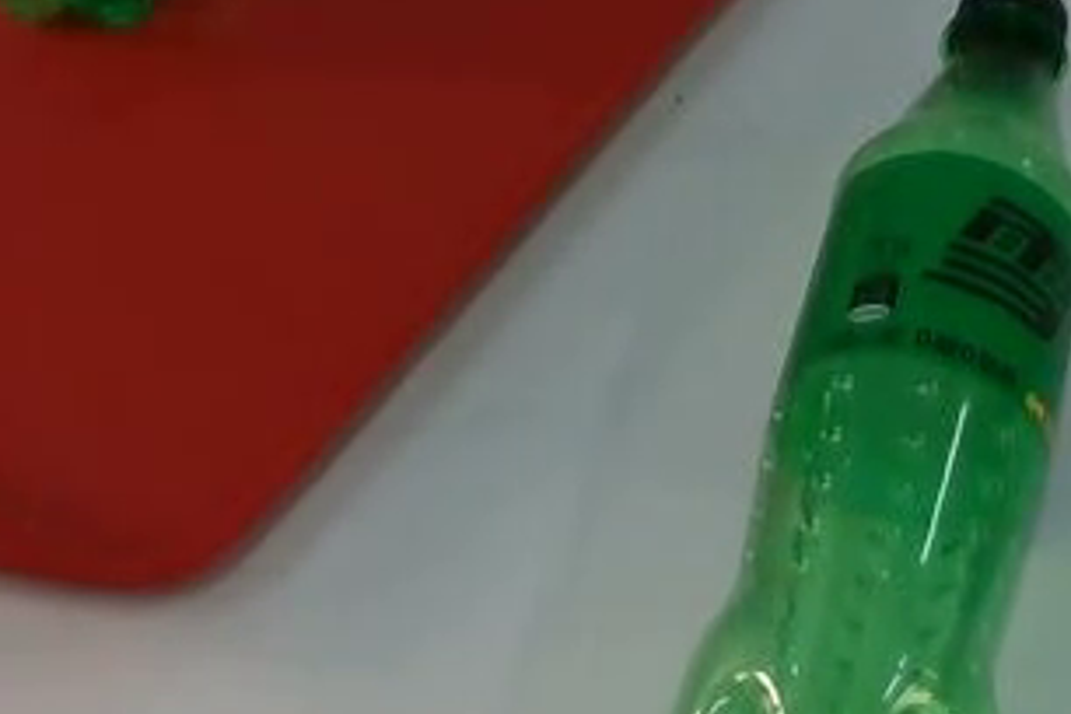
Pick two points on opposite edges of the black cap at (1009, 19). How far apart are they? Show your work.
Physical size ≈ 2.6 cm
Edges: (962, 10), (1064, 30)
Size in pixels = √((1064 - 962)² + (30 - 10)²) = 104 px
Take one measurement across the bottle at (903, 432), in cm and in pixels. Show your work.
Physical size ≈ 5.8 cm
Edges: (776, 401), (1044, 468)
Size in pixels = √((1044 - 776)² + (468 - 401)²) = 276 px
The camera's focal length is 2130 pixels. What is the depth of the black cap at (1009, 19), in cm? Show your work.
Depth = focal length · physical size / size in pixels = 2130 · 2.6 / 104 = 53.2 cm
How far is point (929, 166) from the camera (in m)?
0.471
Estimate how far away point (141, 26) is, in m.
0.599
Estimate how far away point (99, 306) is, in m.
0.531
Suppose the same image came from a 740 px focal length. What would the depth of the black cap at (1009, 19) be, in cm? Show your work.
Depth = focal length · physical size / size in pixels = 740 · 2.6 / 104 = 18.5 cm
